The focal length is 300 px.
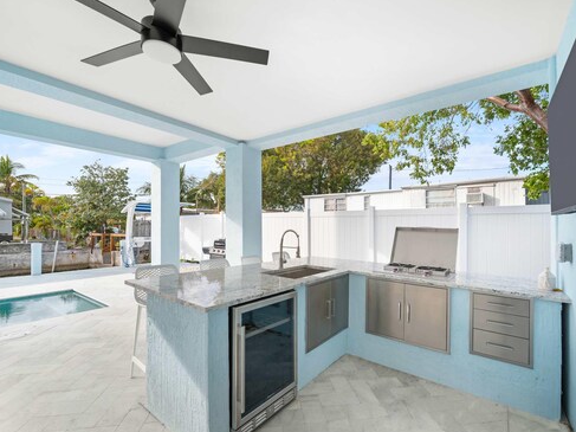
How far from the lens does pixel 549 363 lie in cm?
207

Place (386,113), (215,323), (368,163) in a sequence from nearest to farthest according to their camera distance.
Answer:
(215,323) < (386,113) < (368,163)

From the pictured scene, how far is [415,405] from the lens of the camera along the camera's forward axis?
2276 millimetres

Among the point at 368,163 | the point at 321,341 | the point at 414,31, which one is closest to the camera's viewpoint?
the point at 414,31

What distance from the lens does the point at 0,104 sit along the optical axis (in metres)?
4.29

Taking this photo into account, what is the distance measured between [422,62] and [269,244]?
4.72 m

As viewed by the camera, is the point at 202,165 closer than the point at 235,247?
No

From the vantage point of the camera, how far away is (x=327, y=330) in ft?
9.38

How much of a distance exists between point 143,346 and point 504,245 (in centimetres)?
431

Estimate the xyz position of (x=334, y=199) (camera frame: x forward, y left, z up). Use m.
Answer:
(10.37, -1.60, 0.55)

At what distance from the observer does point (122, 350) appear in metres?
3.43

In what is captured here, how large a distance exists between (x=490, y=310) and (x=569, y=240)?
74 cm

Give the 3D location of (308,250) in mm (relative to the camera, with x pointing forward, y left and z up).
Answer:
(5496, -378, -635)

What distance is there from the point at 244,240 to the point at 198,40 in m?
3.45

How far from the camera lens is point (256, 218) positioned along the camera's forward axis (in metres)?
5.36

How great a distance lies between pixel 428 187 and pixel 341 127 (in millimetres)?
5712

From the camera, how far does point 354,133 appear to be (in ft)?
43.0

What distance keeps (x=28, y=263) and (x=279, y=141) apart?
9.74 metres

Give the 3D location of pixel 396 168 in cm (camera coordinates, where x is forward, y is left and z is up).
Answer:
(589, -215, 92)

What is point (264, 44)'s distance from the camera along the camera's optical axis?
2617mm

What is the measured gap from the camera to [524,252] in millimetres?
3181

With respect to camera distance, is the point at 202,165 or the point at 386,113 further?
the point at 202,165
